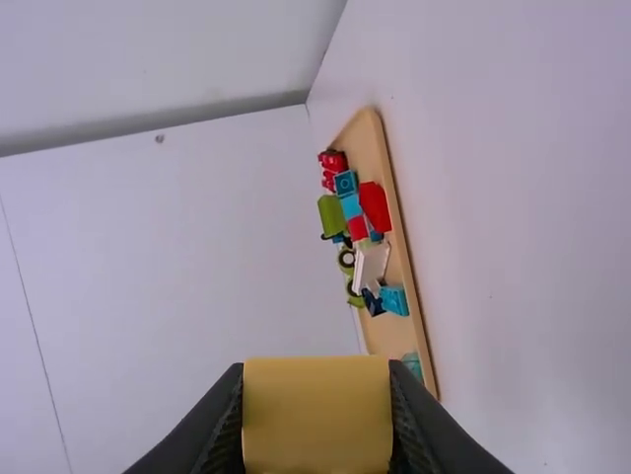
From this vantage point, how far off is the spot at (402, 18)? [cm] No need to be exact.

Approximately 35 centimetres.

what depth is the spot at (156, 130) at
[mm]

About 767 millimetres from the camera.

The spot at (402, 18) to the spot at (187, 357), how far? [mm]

Somewhere around 692 millimetres.

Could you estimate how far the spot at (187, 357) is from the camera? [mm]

About 769 millimetres from the camera.

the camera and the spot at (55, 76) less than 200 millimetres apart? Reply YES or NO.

NO

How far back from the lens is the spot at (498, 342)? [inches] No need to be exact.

The depth is 12 inches.

